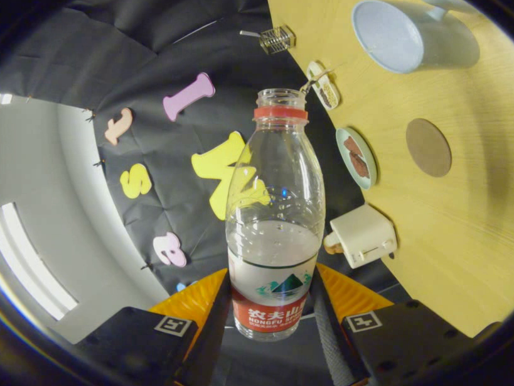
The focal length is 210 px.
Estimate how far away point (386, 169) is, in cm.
41.4
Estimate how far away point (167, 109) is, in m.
0.89
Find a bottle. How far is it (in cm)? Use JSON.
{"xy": [275, 203], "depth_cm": 9.5}
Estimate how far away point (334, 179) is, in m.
0.72
